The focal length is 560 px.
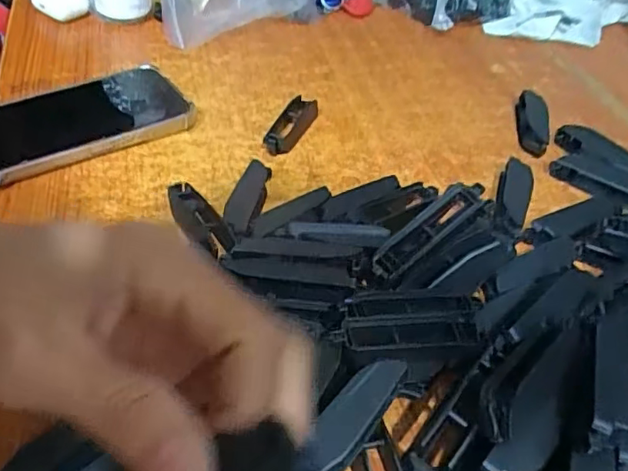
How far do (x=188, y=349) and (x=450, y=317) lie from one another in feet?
0.54

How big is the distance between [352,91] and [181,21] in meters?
0.18

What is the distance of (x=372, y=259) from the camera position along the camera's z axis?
0.976 feet

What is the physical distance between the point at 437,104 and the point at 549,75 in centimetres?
12.6

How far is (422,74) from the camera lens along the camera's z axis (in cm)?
51.4

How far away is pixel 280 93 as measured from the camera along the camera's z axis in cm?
46.7

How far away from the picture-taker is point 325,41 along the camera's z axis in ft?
1.78

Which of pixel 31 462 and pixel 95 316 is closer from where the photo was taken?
pixel 95 316

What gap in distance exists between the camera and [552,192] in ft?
1.35

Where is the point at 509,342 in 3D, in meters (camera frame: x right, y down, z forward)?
(0.091, 0.051, 0.265)

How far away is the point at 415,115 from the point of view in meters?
0.46

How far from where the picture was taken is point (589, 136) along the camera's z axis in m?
0.45

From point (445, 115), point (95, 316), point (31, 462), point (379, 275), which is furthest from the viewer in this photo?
point (445, 115)

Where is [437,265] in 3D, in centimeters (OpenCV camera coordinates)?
(6.2, 1.6, 29.2)

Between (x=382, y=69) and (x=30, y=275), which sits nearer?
(x=30, y=275)

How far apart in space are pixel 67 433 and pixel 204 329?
0.12 m

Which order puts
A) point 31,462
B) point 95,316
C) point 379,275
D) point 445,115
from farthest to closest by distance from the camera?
point 445,115 > point 379,275 > point 31,462 > point 95,316

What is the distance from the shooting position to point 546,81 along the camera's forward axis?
0.53 metres

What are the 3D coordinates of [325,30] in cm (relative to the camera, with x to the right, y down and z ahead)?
(0.8, -19.6, 55.6)

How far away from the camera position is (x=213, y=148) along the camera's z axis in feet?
1.32

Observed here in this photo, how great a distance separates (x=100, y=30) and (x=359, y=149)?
10.86 inches

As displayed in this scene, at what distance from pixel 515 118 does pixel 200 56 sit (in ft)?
0.88
